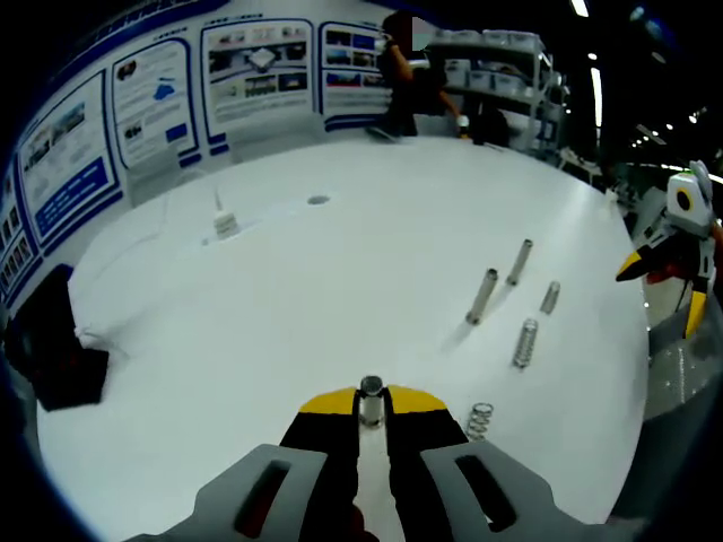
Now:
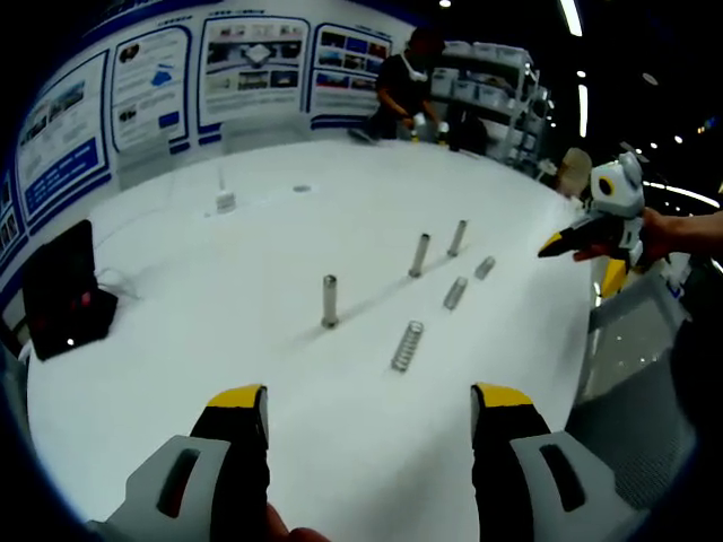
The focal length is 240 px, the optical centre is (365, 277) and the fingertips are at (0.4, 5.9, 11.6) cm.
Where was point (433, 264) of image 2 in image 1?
[493, 302]
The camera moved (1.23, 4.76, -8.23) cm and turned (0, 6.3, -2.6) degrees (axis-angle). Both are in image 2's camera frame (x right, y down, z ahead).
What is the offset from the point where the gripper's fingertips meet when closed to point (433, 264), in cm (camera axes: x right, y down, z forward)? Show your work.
In image 1: (493, 302)
Lens distortion: large, but it mostly cancels out here
Corrected for the turn = (493, 302) rotated by (0, -6.3, 2.6) degrees = (460, 306)
Shift in y = 306 - 264 = 42 px
Pixels from centre = 306 - 277 = 29 px
Depth = (focal length · move down - pixels from centre · move ahead) / shift = (240 · 4.76 - 29 · (-8.23)) / 42 = (1142.4 - (-238.67)) / 42 = 1381.07 / 42 = 32.9 cm
Right of the camera ≈ 9.6 cm
Down from the camera ≈ -1.7 cm
Offset = (right, down, depth) - fingertips = (9.6, -1.7, 32.9) - (0.4, 5.9, 11.6) = (9.2, -7.6, 21.3) cm
Would closing now pinch that exact spot? no
